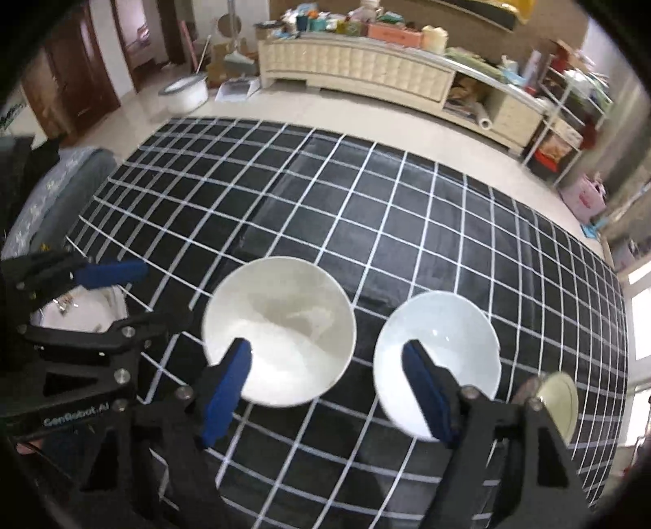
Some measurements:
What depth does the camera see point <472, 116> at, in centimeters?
106.3 cm
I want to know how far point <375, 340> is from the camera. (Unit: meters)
0.222 m
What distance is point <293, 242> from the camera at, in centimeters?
26.3 cm
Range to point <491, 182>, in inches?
37.5 in
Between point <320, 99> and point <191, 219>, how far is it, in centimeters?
130.1 cm
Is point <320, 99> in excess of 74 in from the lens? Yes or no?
No
